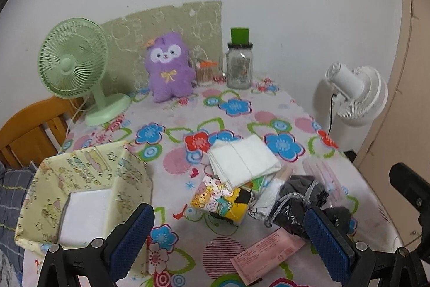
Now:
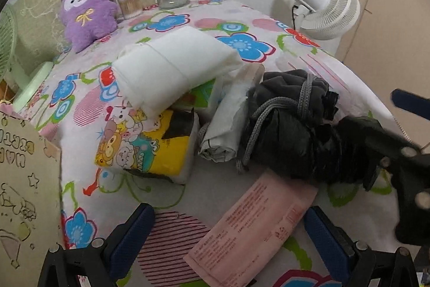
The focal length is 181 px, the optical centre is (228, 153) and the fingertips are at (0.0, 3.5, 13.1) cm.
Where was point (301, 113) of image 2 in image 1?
[304, 202]
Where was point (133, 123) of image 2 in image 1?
[217, 189]
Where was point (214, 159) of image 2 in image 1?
[256, 217]
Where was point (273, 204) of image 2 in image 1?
[279, 243]
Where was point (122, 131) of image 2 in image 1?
[211, 191]
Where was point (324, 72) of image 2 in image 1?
[327, 175]
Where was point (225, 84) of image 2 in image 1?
[269, 178]
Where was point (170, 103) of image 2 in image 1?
[241, 185]
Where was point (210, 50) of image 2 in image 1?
[266, 159]
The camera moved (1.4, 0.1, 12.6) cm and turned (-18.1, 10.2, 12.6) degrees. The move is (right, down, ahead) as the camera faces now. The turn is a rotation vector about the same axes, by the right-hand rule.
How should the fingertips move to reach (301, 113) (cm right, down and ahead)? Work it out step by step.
Same point in image 1: (304, 202)
Lens distortion: too large to triangulate
Depth by eye ~ 11.3 cm
Right of the camera ~ 5.0 cm
Down from the camera ~ -2.7 cm
Offset = (right, down, depth) - fingertips = (5.0, -2.7, 11.3) - (0.0, 3.5, 13.1) = (5.0, -6.2, -1.8) cm
Between the fingers? no
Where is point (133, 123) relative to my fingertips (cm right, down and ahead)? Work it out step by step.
Same point in image 1: (217, 189)
Lens distortion: too large to triangulate
Depth by eye ~ 11.7 cm
Right of the camera ~ -6.9 cm
Down from the camera ~ -2.2 cm
Offset = (right, down, depth) - fingertips = (-6.9, -2.2, 11.7) - (0.0, 3.5, 13.1) = (-6.9, -5.7, -1.4) cm
Between the fingers? no
